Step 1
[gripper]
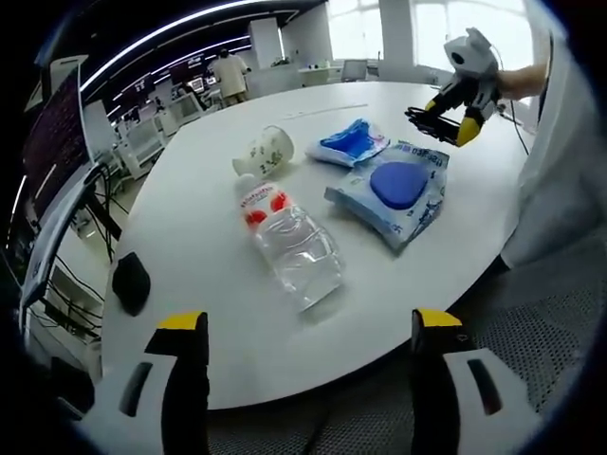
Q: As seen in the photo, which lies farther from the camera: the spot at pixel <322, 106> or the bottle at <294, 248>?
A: The spot at pixel <322, 106>.
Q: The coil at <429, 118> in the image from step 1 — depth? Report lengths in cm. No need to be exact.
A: 22 cm.
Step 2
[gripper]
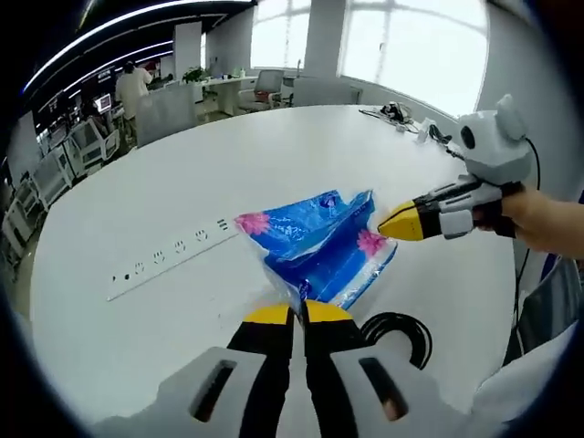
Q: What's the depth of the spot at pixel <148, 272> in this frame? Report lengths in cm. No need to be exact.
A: 22 cm.
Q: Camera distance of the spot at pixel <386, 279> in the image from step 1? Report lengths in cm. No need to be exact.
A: 17 cm.
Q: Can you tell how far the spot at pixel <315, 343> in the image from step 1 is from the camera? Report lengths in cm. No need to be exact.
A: 14 cm.
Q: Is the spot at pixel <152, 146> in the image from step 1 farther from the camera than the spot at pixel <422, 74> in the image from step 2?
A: Yes.
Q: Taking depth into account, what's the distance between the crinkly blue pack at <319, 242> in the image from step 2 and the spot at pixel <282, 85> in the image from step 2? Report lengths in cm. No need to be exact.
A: 287 cm.
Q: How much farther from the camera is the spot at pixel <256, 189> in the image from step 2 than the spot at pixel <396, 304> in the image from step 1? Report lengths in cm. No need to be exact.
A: 22 cm.
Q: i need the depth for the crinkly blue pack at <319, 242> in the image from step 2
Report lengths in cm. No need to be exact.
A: 13 cm.
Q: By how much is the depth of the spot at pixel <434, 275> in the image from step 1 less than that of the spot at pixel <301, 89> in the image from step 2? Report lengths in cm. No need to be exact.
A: 95 cm.
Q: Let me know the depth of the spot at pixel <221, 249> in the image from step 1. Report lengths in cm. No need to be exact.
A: 22 cm.
